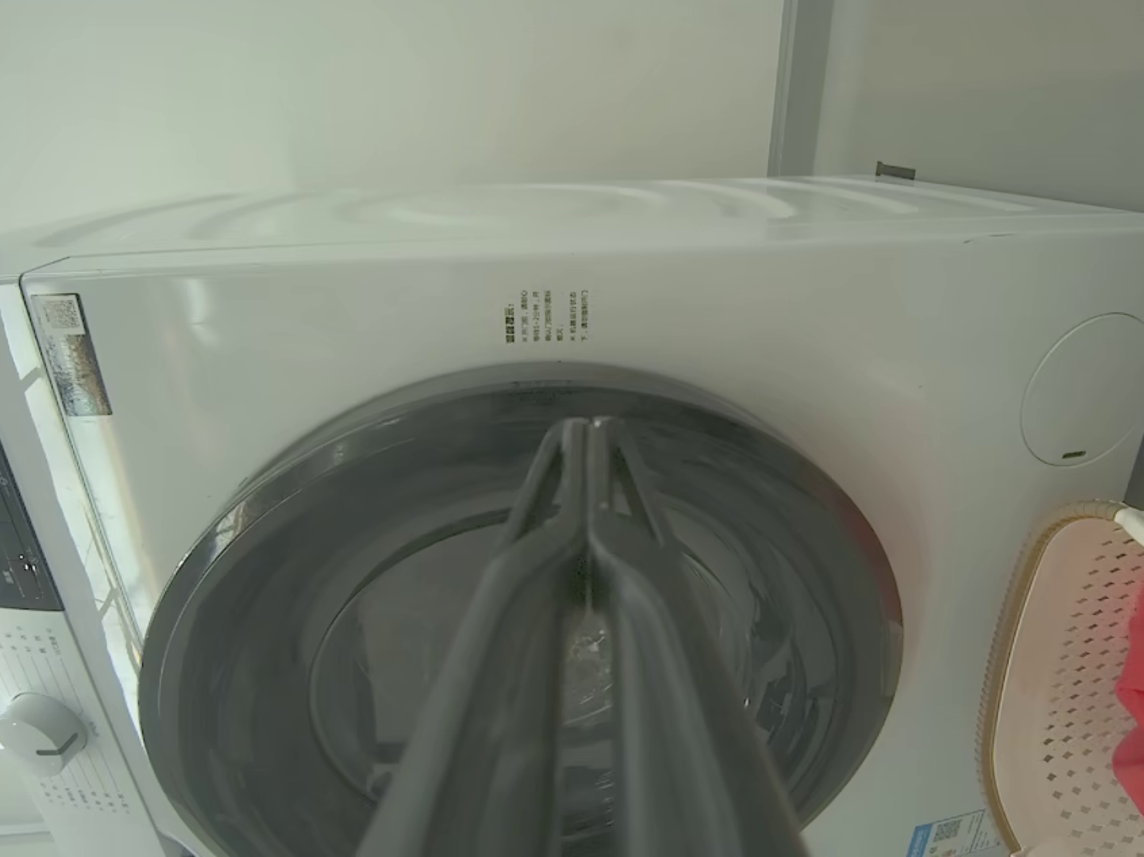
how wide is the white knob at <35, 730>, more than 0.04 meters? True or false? true
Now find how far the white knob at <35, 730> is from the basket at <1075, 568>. roughly 0.717 meters
